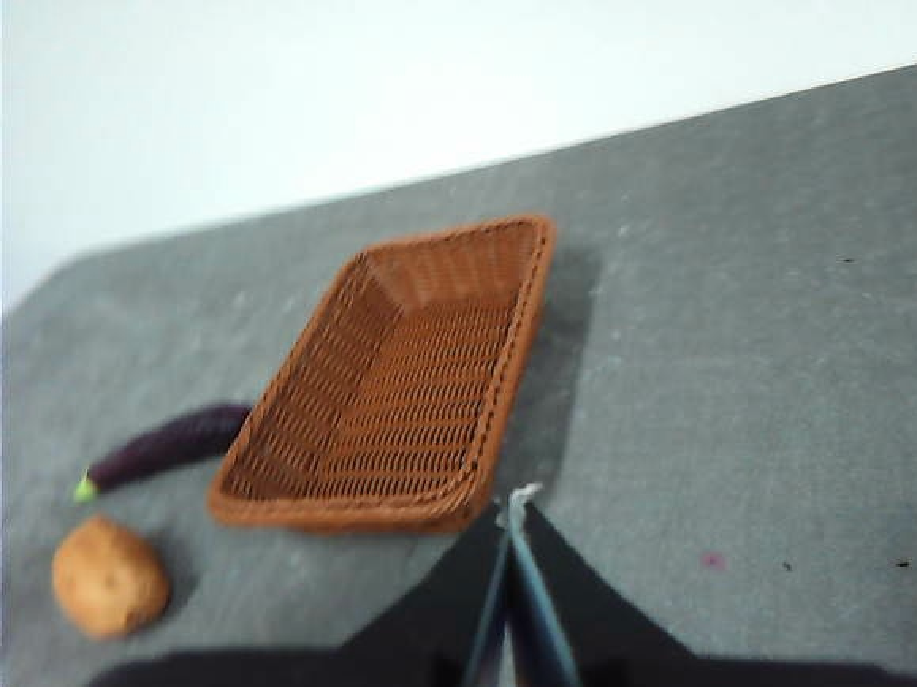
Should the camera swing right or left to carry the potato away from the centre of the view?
right
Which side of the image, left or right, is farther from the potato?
right
